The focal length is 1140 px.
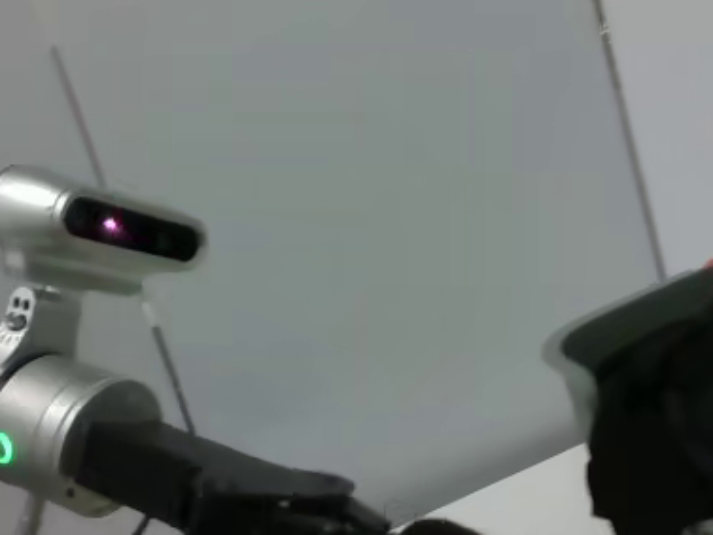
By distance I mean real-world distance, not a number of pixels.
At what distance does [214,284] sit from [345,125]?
0.517ft

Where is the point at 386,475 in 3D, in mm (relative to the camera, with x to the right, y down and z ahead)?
(25, 171, 944)

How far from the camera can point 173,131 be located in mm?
837

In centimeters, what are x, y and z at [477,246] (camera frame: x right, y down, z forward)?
(9.9, -1.7, 93.2)

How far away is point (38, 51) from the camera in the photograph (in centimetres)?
79.8

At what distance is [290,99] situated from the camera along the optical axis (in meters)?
0.861

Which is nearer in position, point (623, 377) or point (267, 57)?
point (623, 377)

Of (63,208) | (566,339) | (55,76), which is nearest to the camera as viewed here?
(63,208)

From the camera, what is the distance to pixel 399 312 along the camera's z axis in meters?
0.922

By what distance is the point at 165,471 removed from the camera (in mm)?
454

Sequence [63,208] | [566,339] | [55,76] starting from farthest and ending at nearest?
[55,76] > [566,339] > [63,208]

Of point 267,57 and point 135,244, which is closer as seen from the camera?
point 135,244

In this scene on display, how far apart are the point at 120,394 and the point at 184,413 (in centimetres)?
39.1

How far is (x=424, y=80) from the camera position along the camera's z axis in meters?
0.892

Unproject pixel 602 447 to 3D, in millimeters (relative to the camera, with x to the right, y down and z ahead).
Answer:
(106, 77, 493)

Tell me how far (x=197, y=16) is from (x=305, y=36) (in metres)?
0.082

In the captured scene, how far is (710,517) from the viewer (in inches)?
17.37

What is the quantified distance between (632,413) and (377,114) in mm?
451

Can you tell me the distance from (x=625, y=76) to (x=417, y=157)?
18.8 centimetres

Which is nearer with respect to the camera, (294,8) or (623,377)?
(623,377)

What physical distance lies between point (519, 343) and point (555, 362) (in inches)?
15.33

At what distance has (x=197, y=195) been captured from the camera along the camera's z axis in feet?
2.793

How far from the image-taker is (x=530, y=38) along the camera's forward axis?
0.914 m
